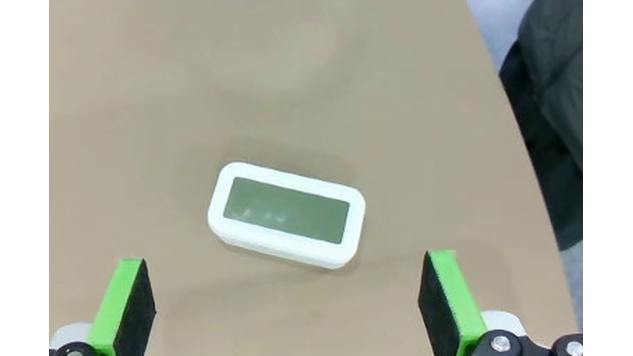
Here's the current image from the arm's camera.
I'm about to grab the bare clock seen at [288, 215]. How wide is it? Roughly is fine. Around 75 mm.
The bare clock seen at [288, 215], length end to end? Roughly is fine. Around 136 mm.
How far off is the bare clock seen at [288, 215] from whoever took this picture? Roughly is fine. Around 443 mm.
